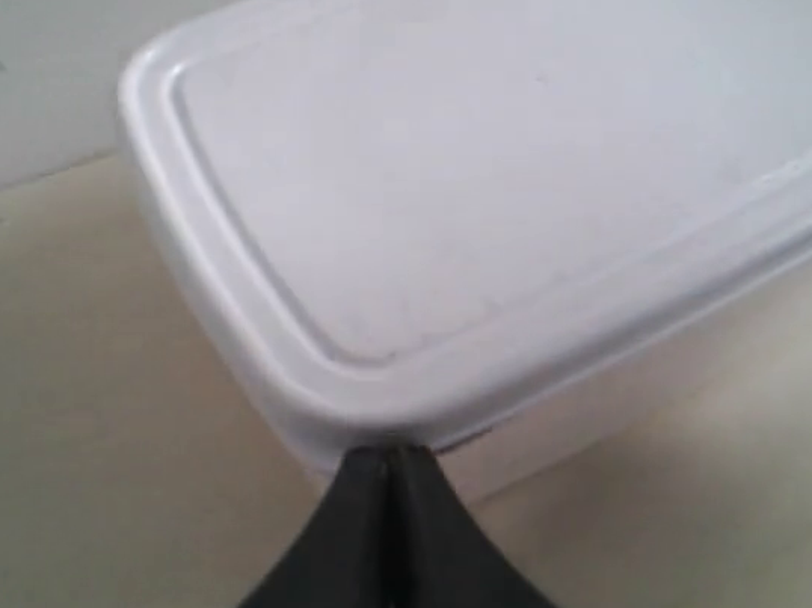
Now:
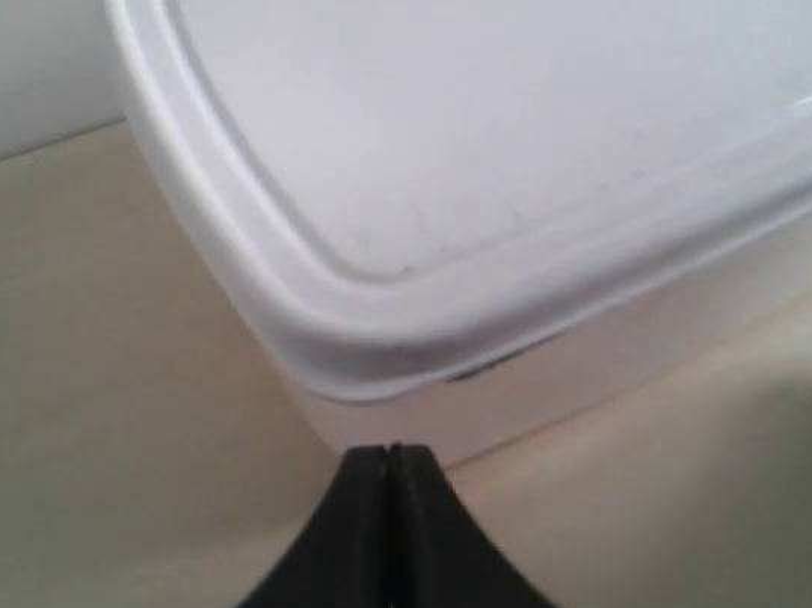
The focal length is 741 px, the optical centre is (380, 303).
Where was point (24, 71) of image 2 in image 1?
[44, 107]
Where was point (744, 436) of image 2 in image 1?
[661, 423]
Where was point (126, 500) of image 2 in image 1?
[129, 476]
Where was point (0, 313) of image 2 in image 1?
[22, 318]
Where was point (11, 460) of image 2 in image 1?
[31, 444]
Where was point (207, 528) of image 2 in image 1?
[198, 500]
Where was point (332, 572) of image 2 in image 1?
on the gripper
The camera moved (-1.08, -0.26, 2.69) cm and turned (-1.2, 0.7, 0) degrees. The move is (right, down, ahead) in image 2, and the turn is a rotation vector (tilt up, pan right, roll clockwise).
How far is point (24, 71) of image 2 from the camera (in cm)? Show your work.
In image 1: (44, 107)
Lens distortion: small
With the camera's turn undone = (44, 107) rotated by (1.2, -0.7, 0) degrees = (31, 89)
Parallax in y = 89 - 71 = 18 px
Pixels from centre = 89 - 303 = -214 px
Depth = (focal length * move down - pixels from centre * move ahead) / parallax = (741 * (-0.26) - (-214) * 2.69) / 18 = (-192.66 - (-575.66)) / 18 = 383 / 18 = 21.3 cm
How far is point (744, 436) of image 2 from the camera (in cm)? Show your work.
In image 1: (661, 423)
Lens distortion: small
With the camera's turn undone = (661, 423) rotated by (1.2, -0.7, 0) degrees = (650, 407)
Parallax in x = 650 - 744 = -94 px
Pixels from centre = 650 - 380 = 270 px
Depth = (focal length * move right - pixels from centre * move ahead) / parallax = (741 * (-1.08) - 270 * 2.69) / (-94) = (-800.28 - 726.3) / (-94) = -1526.58 / (-94) = 16.2 cm
